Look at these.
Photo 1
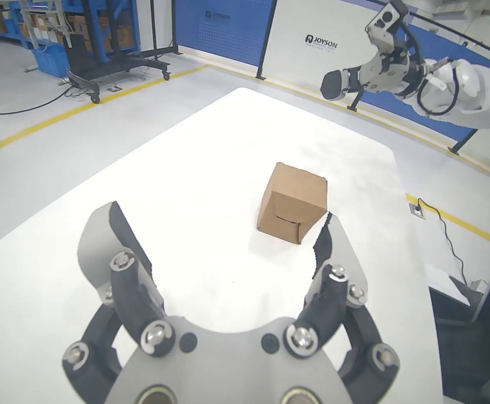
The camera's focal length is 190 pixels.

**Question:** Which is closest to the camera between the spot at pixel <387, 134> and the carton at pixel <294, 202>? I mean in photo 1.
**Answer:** the carton at pixel <294, 202>

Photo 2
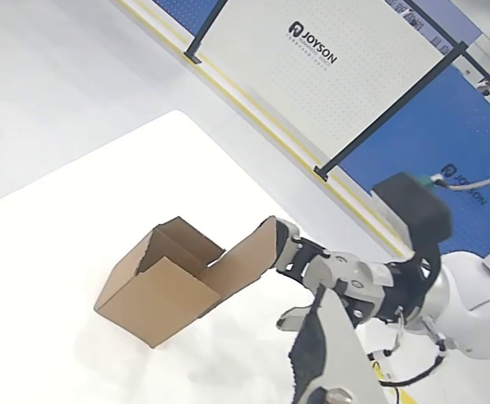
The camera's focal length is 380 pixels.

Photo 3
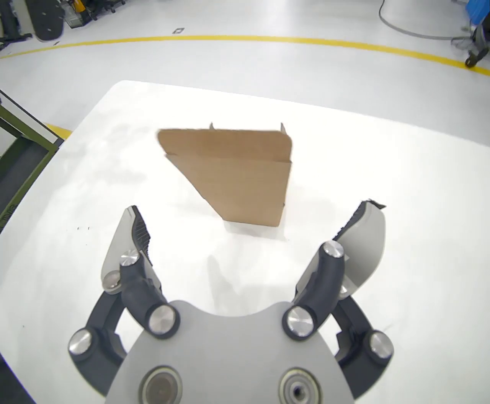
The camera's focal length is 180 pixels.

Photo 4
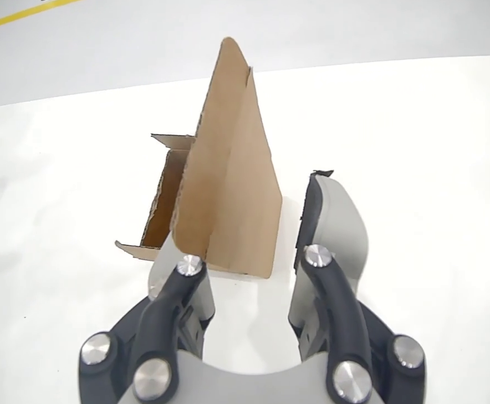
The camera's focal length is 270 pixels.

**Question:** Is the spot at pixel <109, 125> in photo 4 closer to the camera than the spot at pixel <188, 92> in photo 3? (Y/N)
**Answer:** Y

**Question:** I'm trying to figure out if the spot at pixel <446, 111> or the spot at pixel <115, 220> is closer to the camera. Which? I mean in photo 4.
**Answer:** the spot at pixel <446, 111>

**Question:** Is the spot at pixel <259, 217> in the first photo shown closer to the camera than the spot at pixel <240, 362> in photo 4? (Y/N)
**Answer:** N

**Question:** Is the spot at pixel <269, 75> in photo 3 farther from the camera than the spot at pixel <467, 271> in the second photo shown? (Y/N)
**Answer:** Y

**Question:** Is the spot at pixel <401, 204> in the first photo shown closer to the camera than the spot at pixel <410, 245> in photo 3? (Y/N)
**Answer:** N

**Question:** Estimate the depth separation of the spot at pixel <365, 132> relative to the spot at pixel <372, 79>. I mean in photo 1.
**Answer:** 77.8 inches

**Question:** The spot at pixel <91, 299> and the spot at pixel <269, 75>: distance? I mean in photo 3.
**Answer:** 60.0 inches

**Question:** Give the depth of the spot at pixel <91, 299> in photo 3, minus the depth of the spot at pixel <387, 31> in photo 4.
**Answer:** -30.0 inches

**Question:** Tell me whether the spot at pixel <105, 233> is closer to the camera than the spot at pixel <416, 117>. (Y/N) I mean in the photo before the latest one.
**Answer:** Y

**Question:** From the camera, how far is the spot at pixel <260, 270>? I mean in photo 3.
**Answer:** 8.9 inches

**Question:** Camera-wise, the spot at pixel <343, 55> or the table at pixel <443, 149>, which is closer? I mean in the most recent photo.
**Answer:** the table at pixel <443, 149>

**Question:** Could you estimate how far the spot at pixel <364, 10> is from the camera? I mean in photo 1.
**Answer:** 80.8 inches

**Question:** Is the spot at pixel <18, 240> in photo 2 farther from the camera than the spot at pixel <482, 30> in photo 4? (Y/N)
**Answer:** N

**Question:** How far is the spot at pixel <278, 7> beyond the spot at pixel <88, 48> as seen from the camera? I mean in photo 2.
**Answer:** 32.8 inches

